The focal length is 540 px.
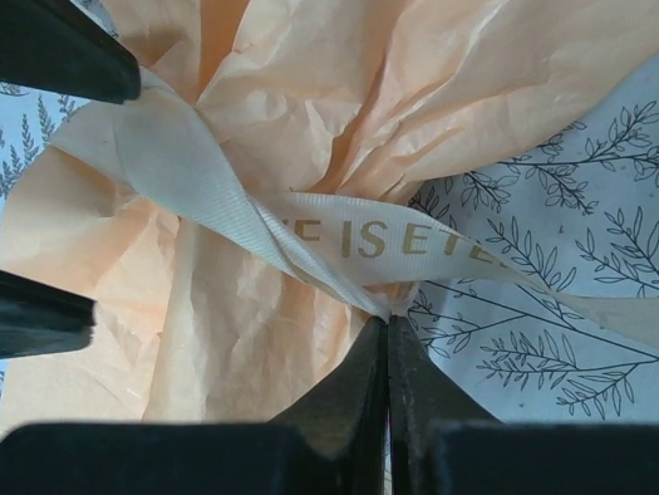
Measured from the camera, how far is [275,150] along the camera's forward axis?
14.2cm

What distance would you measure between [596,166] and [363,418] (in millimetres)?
114

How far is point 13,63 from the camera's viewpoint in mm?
127

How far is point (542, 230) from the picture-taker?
0.532ft

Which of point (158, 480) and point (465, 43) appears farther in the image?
point (465, 43)

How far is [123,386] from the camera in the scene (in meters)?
0.210

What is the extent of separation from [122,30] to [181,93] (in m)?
0.024

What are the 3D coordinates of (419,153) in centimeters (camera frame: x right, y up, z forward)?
(2.4, 2.4, 13.9)

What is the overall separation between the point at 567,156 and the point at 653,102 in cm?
2.7

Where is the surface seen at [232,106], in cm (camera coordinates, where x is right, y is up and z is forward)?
(-2.4, 3.6, 14.2)

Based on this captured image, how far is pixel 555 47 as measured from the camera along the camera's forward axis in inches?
4.80

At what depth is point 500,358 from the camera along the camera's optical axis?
0.172 metres

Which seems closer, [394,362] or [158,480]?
[158,480]

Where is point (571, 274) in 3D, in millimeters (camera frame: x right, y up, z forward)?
(74, -8, 158)

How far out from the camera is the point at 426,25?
0.129m

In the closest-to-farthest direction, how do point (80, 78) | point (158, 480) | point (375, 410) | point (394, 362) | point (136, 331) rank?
1. point (158, 480)
2. point (375, 410)
3. point (394, 362)
4. point (80, 78)
5. point (136, 331)

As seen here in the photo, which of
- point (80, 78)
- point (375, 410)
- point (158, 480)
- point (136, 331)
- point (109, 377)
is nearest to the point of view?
point (158, 480)

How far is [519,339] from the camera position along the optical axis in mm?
168

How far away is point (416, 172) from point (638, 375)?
8.8cm

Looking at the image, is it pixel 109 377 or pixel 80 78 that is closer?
pixel 80 78

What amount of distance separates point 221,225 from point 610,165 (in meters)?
0.110

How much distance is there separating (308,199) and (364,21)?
0.045 metres

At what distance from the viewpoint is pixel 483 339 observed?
0.572 feet
